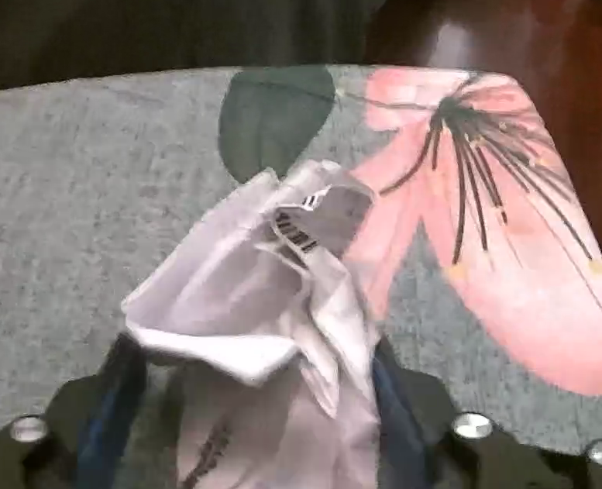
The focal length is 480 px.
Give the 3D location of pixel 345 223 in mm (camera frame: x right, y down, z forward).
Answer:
(12, -6, 130)

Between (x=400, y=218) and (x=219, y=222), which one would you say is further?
(x=400, y=218)

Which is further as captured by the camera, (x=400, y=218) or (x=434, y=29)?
(x=434, y=29)

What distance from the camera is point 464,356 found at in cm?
12.9

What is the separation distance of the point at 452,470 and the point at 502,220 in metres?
0.105

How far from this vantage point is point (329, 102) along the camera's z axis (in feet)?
0.620

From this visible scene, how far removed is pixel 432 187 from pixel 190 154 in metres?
0.090

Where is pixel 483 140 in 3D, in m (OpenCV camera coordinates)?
(0.074, -0.040, 0.178)

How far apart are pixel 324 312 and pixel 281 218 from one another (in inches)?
1.00

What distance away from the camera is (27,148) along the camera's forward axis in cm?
17.6

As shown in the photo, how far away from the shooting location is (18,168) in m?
0.169

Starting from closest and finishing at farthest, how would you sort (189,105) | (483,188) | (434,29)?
(483,188), (189,105), (434,29)

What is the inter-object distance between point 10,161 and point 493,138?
0.201 meters

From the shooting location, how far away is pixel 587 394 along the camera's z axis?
12.1 cm

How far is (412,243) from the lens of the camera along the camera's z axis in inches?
5.95

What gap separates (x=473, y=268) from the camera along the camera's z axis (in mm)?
146

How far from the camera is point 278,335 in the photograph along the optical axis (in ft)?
0.362

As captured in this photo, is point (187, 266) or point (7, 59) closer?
point (187, 266)

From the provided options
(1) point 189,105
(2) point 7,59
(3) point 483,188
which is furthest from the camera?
(2) point 7,59

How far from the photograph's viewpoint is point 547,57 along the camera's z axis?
1115mm

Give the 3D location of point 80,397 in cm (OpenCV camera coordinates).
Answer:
(-4.2, 3.1, 8.3)

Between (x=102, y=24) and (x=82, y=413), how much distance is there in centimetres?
43.4

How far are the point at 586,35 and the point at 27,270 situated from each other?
159.2cm
